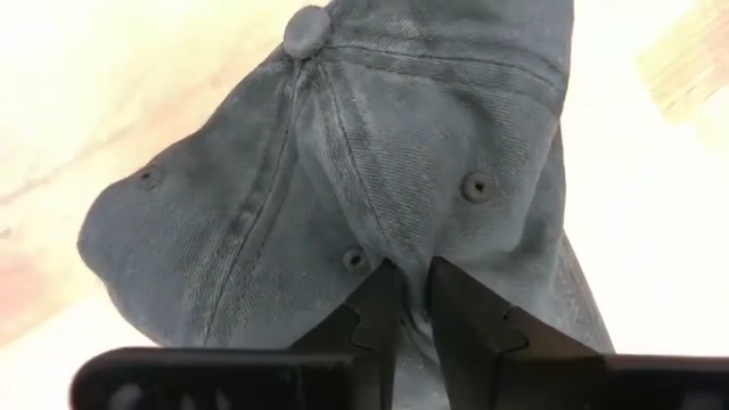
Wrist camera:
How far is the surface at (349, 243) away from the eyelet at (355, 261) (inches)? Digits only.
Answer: 0.2
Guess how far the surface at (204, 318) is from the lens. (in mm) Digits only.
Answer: 110
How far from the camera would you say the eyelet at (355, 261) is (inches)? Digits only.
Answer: 4.5
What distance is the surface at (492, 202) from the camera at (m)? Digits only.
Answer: 0.108
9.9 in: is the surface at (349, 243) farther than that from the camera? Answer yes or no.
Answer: No
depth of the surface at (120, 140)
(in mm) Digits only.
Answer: 156
